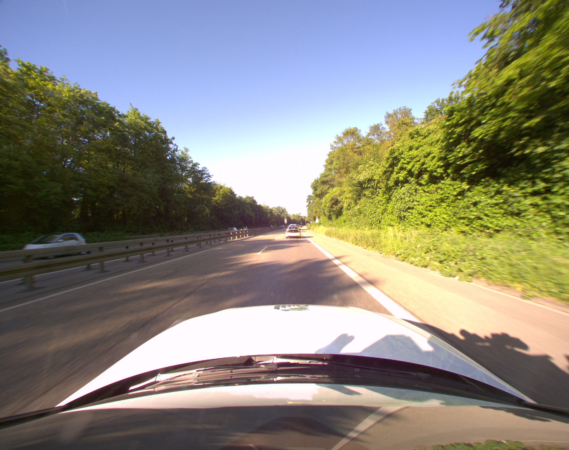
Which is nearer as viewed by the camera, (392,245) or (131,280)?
(131,280)

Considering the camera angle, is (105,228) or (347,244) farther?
(105,228)

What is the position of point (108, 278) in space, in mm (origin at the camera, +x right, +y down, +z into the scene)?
(-5268, 1584, 6223)

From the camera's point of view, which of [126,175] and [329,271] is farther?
[126,175]

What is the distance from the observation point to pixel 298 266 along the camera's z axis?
7.81m

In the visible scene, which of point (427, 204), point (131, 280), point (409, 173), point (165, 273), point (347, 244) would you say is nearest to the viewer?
point (131, 280)

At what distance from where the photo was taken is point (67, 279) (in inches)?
261

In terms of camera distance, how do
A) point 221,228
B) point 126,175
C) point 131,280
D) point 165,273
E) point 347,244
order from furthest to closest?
1. point 221,228
2. point 126,175
3. point 347,244
4. point 165,273
5. point 131,280

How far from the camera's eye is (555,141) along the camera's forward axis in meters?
5.77

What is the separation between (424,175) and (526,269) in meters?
9.23

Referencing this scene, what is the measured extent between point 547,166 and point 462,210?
3.35m

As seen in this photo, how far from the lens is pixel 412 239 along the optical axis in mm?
9853

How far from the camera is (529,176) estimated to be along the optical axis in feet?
24.0

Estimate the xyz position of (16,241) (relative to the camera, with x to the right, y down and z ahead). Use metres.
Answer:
(-20.26, 1.27, 15.85)

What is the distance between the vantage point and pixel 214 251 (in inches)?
494

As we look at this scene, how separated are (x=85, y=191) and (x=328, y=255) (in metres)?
27.9

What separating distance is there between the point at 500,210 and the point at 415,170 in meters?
4.98

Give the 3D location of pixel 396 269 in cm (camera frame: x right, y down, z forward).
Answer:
(368, 152, 723)

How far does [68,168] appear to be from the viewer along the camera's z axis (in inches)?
958

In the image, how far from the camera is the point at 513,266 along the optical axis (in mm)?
4951

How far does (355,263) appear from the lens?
8.38 meters

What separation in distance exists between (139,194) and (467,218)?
3243 cm

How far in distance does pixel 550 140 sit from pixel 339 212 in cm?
2956
